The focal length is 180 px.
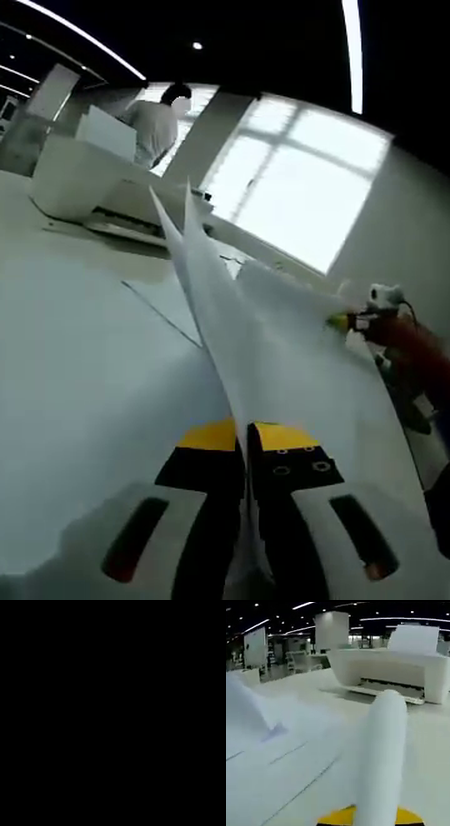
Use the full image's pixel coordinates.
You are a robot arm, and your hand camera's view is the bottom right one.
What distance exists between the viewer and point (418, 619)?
500.6 cm

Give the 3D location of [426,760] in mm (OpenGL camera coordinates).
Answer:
(129, -69, -229)

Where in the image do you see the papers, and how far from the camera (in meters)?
[258, 745], 0.300 meters

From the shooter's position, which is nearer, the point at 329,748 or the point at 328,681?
the point at 329,748

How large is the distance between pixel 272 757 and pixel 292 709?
0.22 metres

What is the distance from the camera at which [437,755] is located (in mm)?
236

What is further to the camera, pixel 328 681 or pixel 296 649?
pixel 296 649

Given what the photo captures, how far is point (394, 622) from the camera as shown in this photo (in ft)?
17.55

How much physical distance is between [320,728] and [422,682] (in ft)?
1.14

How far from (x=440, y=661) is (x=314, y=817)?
0.43 meters

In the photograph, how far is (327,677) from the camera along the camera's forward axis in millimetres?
924

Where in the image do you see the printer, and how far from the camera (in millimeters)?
(391, 672), 529 millimeters

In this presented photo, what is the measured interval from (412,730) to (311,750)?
19.6 centimetres

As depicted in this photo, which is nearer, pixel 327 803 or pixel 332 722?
pixel 327 803

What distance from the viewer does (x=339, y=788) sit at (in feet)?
0.64

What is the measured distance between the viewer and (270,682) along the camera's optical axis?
91.5 cm

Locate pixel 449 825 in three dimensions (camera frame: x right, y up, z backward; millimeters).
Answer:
(106, -112, -121)

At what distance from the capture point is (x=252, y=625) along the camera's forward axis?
16.945 feet

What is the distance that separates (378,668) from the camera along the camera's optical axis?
548 millimetres
